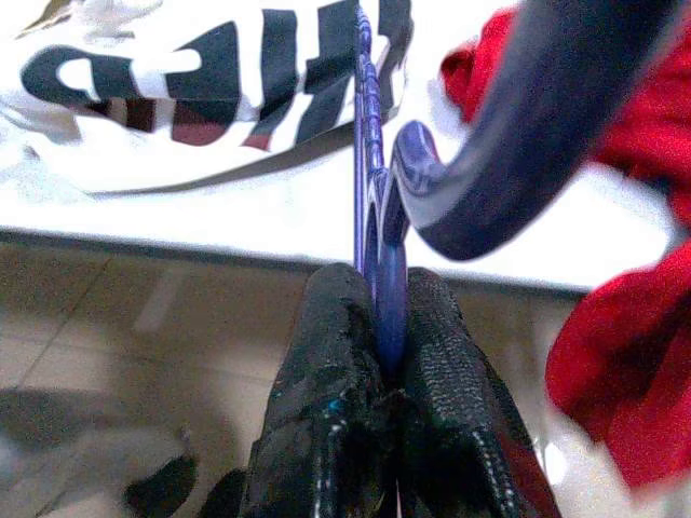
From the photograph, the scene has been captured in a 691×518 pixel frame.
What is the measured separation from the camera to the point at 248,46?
23.3 centimetres

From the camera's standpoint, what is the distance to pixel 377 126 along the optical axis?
144 millimetres

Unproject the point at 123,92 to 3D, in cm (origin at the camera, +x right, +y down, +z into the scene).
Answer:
(-11.3, -8.6, 22.6)

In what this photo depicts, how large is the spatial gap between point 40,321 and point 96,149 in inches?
32.99

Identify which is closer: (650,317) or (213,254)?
(650,317)

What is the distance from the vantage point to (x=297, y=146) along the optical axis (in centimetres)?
27.5

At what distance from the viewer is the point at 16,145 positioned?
28.8cm

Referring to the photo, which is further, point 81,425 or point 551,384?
point 81,425

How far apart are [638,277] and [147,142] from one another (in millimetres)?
264

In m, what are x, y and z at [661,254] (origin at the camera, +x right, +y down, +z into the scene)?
(0.154, -0.003, 0.213)

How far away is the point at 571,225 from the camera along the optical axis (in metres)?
0.228

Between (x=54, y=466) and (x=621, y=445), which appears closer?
(x=621, y=445)

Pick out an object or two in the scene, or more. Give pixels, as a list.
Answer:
- thin purple hanger (373, 216)

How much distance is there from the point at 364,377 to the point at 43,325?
3.472ft

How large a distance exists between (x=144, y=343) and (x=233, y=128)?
756 millimetres

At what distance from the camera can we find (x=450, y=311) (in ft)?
0.239

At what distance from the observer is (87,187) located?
25.1cm

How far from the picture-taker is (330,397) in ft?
0.181
